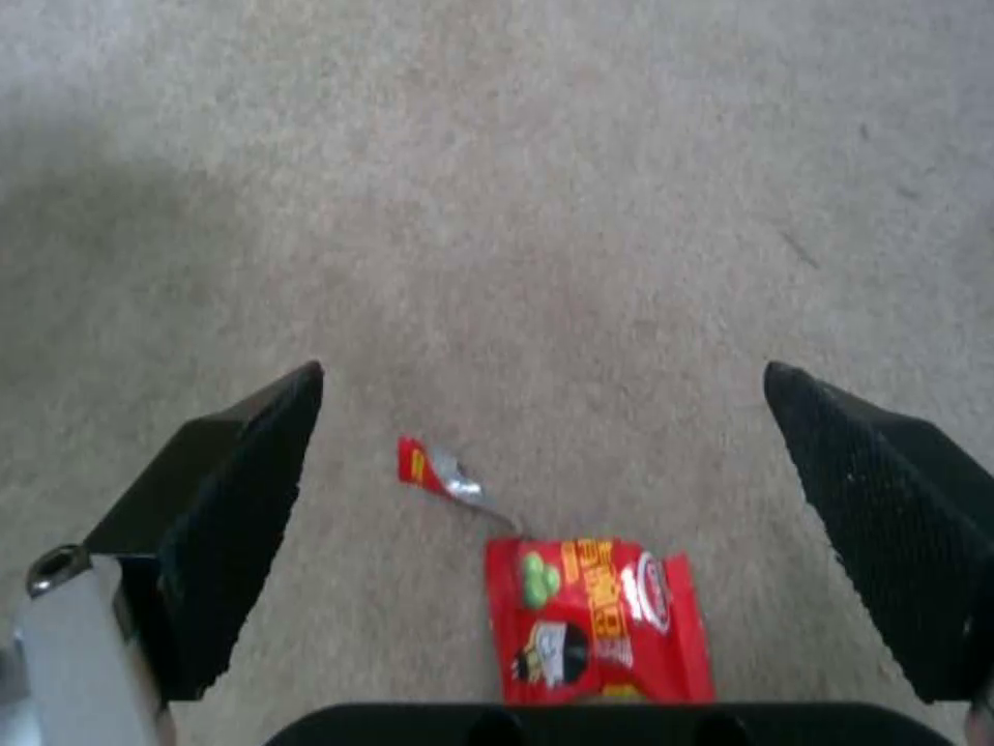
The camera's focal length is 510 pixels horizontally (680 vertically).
**The red wrapper near (595, 618) length (inches)? No need to be exact.**
It's about 3 inches long.

**What's the depth to the red wrapper near (595, 618) (inches)? No need to be exact.**
The red wrapper near (595, 618) sits about 7 inches away.

